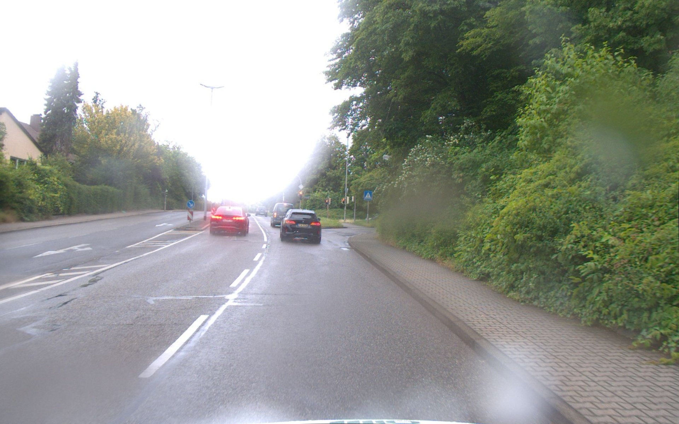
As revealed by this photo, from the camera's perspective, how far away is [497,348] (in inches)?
241

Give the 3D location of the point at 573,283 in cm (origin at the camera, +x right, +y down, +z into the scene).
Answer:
(331, 104, 827)

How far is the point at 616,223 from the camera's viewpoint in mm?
7515

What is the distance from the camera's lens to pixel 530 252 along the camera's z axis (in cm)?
947

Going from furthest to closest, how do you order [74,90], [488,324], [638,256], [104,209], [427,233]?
[74,90] > [104,209] > [427,233] > [488,324] > [638,256]

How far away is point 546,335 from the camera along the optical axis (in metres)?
6.66

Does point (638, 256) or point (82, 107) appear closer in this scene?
point (638, 256)

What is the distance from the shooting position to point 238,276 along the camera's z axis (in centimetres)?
1274

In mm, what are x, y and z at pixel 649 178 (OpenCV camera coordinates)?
(4225, -400, 7918)

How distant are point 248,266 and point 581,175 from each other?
29.7 ft

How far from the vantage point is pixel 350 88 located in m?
27.7

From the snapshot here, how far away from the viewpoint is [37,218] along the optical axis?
1328 inches

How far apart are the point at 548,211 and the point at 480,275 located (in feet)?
11.4

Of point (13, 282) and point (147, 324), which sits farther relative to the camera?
point (13, 282)

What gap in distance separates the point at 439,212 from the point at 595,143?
34.8 ft

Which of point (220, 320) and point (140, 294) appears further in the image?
point (140, 294)

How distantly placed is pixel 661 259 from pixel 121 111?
6377 cm

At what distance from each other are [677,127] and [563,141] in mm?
2394

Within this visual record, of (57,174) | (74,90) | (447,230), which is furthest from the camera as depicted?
(74,90)

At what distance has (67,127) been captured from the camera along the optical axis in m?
59.5

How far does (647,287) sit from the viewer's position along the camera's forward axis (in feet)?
20.6

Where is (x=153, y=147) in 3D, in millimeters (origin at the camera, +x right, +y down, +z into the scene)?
(-21770, -6635, 64859)

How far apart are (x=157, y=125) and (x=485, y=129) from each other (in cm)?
5102
